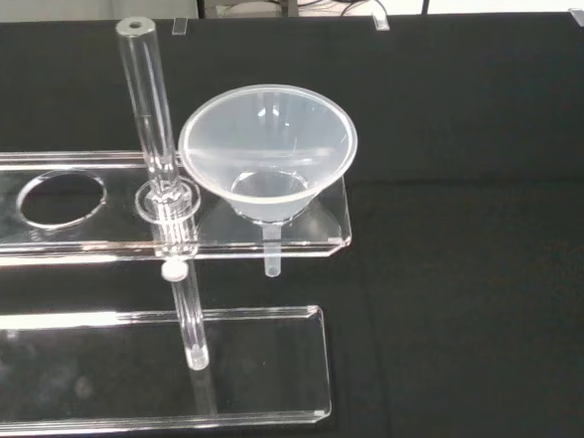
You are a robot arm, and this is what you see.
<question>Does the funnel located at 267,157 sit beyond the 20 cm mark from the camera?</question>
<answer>Yes.</answer>
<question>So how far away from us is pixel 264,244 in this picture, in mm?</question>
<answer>Somewhere near 313 mm.</answer>
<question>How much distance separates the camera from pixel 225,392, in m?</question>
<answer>Around 0.453 m.</answer>
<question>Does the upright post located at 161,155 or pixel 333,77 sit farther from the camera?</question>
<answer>I'd go with pixel 333,77.</answer>
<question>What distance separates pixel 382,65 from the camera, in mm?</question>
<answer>The camera is 764 mm from pixel 382,65.</answer>
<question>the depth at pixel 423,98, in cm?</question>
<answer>Somewhere near 71.6 cm.</answer>
